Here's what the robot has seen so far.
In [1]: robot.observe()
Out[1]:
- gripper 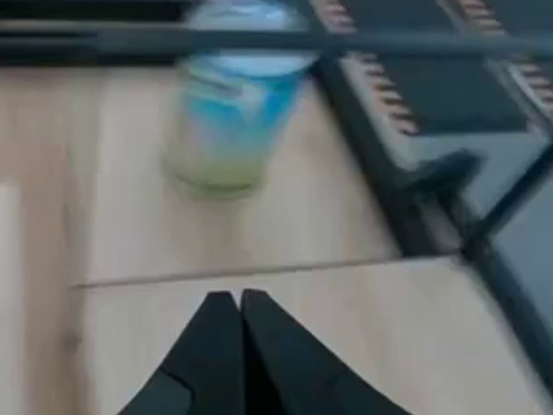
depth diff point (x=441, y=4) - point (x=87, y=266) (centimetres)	214.2
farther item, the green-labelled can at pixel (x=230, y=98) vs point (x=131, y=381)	green-labelled can at pixel (x=230, y=98)
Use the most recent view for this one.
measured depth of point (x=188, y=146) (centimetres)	36.6
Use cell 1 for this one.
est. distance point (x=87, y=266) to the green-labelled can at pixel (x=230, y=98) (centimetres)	11.9
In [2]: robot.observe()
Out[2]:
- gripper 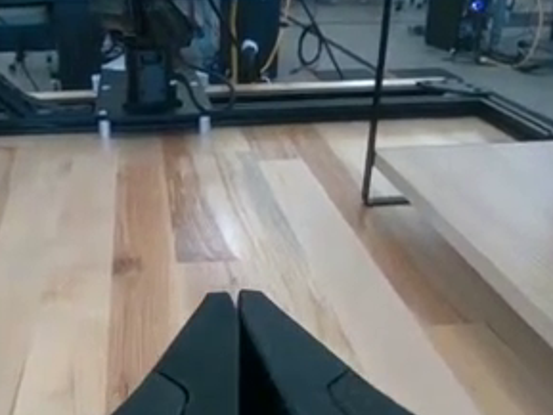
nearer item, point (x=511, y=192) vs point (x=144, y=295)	point (x=144, y=295)
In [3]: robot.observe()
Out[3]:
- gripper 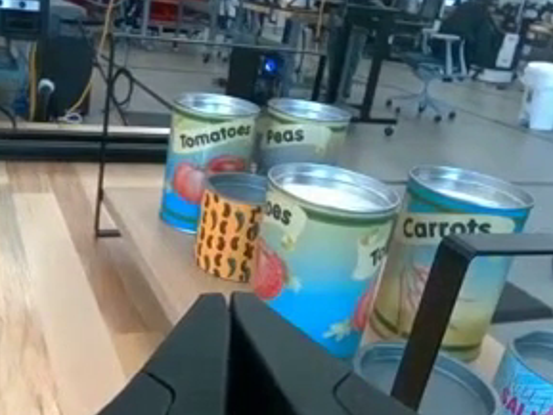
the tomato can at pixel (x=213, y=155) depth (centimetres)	47.3
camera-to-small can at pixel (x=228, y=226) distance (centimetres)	42.0
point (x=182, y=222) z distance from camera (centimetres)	49.0
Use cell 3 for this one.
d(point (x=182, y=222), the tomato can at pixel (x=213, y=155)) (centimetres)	6.0
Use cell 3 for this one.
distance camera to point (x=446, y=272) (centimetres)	18.0
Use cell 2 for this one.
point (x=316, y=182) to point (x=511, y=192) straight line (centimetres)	16.6
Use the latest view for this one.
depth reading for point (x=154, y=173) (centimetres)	76.0
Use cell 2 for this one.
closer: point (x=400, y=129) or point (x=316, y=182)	point (x=316, y=182)
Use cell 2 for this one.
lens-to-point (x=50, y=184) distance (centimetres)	52.4
